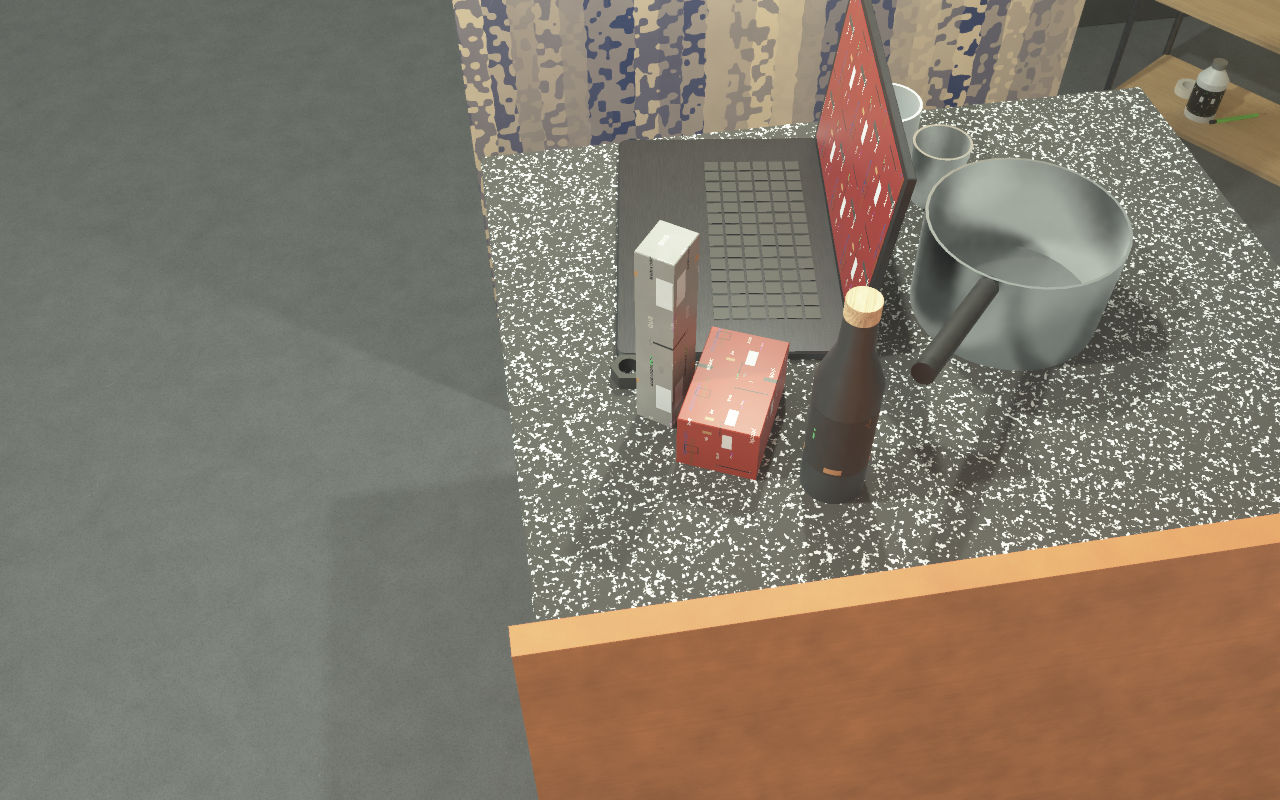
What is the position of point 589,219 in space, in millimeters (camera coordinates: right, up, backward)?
(-58, 207, -1341)

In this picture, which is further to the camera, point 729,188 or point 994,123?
point 994,123

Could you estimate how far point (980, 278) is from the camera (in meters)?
1.11

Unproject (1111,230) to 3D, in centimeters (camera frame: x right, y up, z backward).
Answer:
(47.9, 17.2, -118.7)

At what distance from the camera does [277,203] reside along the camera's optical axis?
97.40 inches

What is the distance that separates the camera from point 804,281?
4.105 feet

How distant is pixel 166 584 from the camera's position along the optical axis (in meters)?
1.85

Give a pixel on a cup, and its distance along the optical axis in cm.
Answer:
(937, 147), 133.9 cm

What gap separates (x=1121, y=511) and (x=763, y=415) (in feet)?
1.11

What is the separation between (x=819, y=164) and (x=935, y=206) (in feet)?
0.67

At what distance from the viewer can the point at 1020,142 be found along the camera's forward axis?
142.7 cm

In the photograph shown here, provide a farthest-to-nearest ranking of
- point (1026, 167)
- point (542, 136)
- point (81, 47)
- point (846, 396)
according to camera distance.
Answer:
point (81, 47) > point (542, 136) > point (1026, 167) > point (846, 396)

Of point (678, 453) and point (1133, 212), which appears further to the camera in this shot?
point (1133, 212)

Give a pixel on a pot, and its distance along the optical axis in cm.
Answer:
(1017, 245), 129.7 cm

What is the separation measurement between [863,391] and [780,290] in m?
0.30

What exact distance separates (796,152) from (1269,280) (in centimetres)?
53.8

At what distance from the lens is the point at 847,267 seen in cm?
121.4

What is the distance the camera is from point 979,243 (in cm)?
130.0

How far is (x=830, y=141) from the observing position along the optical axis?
4.357 feet
